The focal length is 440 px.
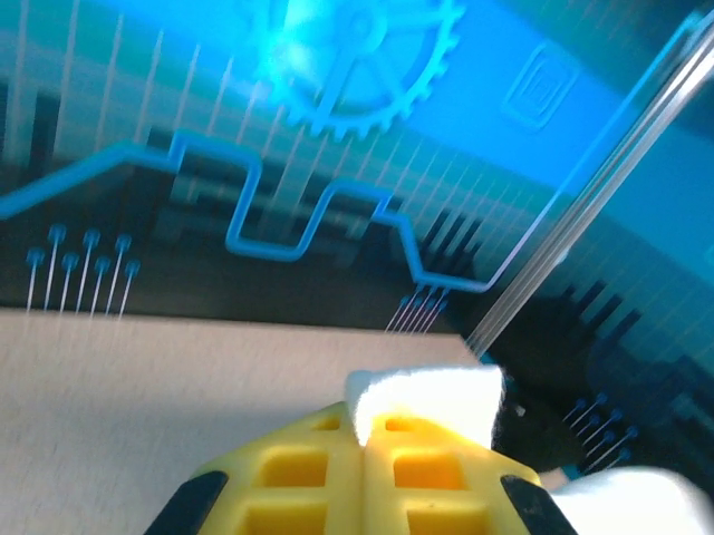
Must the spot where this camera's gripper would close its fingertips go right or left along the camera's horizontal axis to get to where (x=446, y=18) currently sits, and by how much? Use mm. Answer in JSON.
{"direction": "right", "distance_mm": 115}

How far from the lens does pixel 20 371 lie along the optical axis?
499mm

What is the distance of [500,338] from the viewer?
1027 millimetres

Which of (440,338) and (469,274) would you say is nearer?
(469,274)

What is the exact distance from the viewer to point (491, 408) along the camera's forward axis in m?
0.08

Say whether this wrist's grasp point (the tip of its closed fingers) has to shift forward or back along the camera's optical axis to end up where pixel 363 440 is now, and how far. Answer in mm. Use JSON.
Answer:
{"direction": "back", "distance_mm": 20}

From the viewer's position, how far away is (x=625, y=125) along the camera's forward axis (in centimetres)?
80.4

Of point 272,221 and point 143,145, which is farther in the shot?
point 272,221

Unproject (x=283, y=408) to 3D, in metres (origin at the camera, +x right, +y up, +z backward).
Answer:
(-0.106, -0.206, -0.631)

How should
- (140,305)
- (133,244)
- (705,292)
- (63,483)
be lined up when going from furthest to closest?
(705,292) → (140,305) → (133,244) → (63,483)

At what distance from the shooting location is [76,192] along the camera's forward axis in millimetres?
509

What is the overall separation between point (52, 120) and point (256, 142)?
8.62 inches

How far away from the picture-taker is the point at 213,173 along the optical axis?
1.847ft

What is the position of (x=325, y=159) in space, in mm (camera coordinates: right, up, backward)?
(-45, 151, -615)

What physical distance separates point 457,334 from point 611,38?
2.148 feet

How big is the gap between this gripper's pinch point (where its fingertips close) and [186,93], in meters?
0.50

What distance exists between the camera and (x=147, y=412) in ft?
1.74

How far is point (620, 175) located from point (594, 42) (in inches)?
11.04

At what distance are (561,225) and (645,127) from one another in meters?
0.23

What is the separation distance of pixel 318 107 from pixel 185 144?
0.17 m

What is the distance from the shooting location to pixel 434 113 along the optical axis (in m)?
0.64

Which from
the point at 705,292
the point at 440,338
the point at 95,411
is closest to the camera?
the point at 95,411

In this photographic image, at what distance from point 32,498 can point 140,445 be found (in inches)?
4.12

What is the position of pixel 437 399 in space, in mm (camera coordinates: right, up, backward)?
(14, -24, -77)

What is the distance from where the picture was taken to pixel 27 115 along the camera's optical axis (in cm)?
44.5

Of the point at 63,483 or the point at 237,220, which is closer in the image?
the point at 63,483

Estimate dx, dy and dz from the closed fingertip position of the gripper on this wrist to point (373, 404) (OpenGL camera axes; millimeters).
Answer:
(2, 9, 15)
